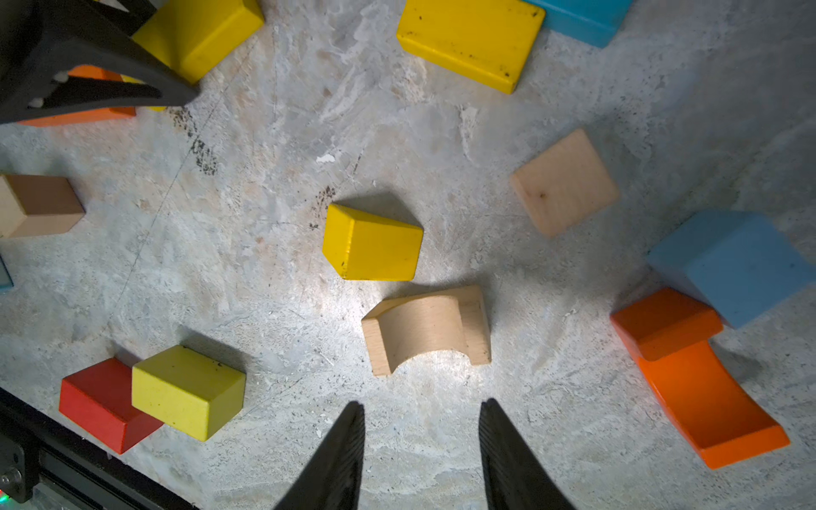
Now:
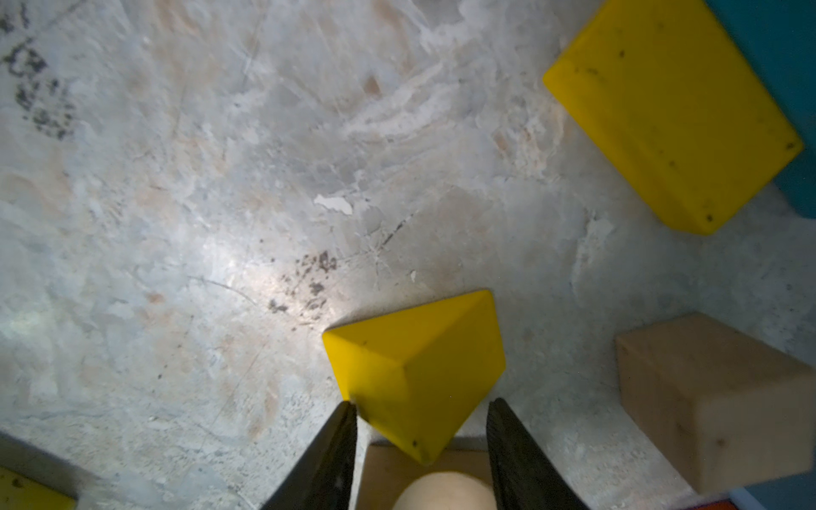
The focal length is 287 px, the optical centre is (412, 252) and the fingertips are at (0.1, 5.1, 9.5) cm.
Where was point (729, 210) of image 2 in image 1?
[518, 65]
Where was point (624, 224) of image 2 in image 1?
[483, 104]
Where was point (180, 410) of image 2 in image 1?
[282, 303]
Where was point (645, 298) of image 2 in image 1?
[518, 145]
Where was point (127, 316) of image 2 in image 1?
[250, 254]
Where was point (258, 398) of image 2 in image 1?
[316, 285]
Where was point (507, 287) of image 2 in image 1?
[427, 171]
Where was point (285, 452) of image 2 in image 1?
[337, 318]
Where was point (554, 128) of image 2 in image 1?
[420, 70]
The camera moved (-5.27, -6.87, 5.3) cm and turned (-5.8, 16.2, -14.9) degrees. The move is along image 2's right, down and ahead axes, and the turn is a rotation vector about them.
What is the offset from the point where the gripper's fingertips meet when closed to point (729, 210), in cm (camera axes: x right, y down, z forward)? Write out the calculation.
In image 1: (518, 65)
Lens distortion: small
Without the rotation = (518, 65) rotated by (5.8, -16.2, 14.9) degrees = (483, 63)
Shift in x = 483 - 729 = -246 px
Pixels from centre = 483 - 412 = 71 px
Depth = (focal length * move right - pixels from centre * move ahead) / shift = (287 * (-5.27) - 71 * 5.3) / (-246) = (-1512.49 - 376.3) / (-246) = -1888.79 / (-246) = 7.7 cm
Right of the camera = (x - centre x) * depth / focal length = (729 - 412) * 7.7 / 287 = 8.5 cm
Down from the camera = (y - centre y) * depth / focal length = (210 - 252) * 7.7 / 287 = -1.1 cm
Offset = (right, down, depth) - fingertips = (8.5, -1.1, 7.7) - (0.1, 5.1, 9.5) = (8.4, -6.2, -1.8) cm
Between the fingers? no
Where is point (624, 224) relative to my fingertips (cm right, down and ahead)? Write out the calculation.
In image 1: (483, 104)
Lens distortion: small
Without the rotation = (483, 104) rotated by (5.8, -16.2, 14.9) degrees = (442, 87)
Shift in x = 442 - 624 = -182 px
Pixels from centre = 442 - 412 = 30 px
Depth = (focal length * move right - pixels from centre * move ahead) / shift = (287 * (-5.27) - 30 * 5.3) / (-182) = (-1512.49 - 159) / (-182) = -1671.49 / (-182) = 9.2 cm
Right of the camera = (x - centre x) * depth / focal length = (624 - 412) * 9.2 / 287 = 6.8 cm
Down from the camera = (y - centre y) * depth / focal length = (224 - 252) * 9.2 / 287 = -0.9 cm
Offset = (right, down, depth) - fingertips = (6.8, -0.9, 9.2) - (0.1, 5.1, 9.5) = (6.7, -6.0, -0.3) cm
Between the fingers? no
